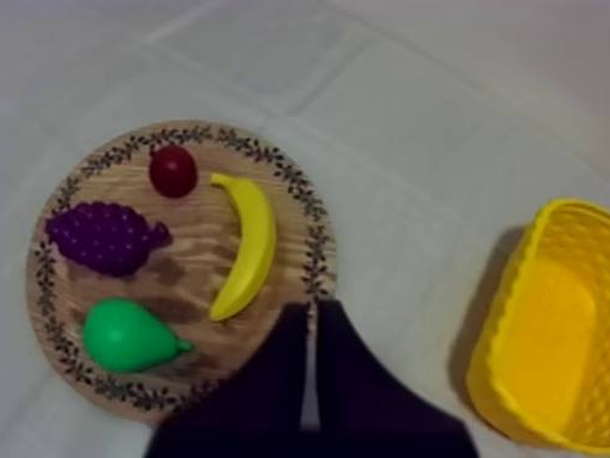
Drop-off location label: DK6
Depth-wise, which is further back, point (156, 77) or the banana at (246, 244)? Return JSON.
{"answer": "point (156, 77)"}

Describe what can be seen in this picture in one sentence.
Toy fruit, including a banana, purple grapes, a green pear and a small red fruit, sits on a round wooden board with a leafy border, with a yellow basket to the right on a white surface and dark gripper fingers at the bottom.

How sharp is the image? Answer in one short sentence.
The image is soft and somewhat blurry.

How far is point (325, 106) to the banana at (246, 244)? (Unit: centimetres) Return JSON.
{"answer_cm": 20.2}

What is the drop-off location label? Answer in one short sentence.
The drop-off location label is DK6.

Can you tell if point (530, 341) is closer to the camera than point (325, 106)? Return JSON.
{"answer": true}

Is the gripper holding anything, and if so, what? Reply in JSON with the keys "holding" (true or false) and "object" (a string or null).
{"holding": false, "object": null}

